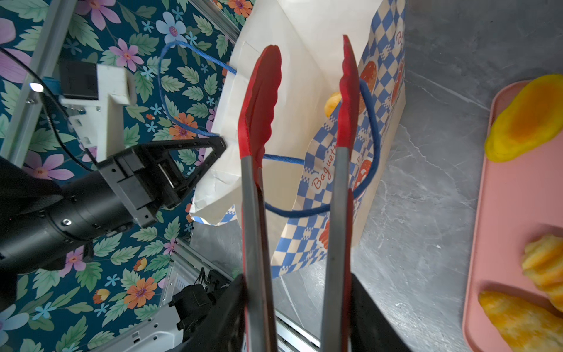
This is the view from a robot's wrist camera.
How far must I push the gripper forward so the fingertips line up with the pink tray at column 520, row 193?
17.2 cm.
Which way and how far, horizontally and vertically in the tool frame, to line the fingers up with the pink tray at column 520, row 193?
Right: 32.6 cm / down: 6.8 cm.
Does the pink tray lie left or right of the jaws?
Right.
